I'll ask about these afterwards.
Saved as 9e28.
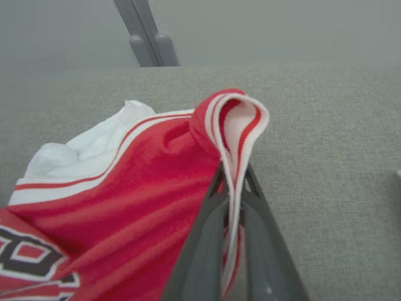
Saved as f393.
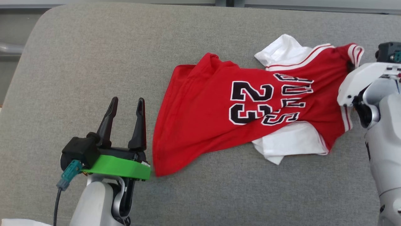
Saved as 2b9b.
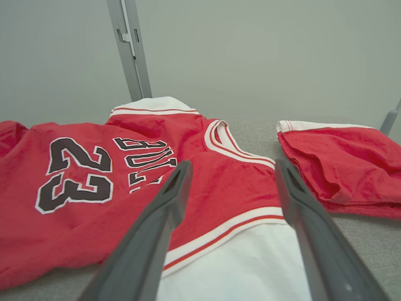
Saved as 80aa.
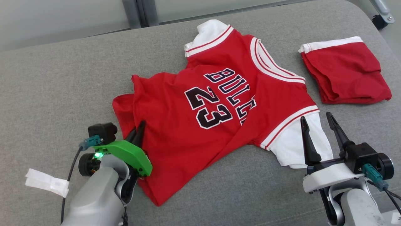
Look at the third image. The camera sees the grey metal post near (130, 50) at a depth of 27 inches.
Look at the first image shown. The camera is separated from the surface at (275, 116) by 8 inches.
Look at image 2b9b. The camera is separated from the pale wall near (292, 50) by 25 inches.
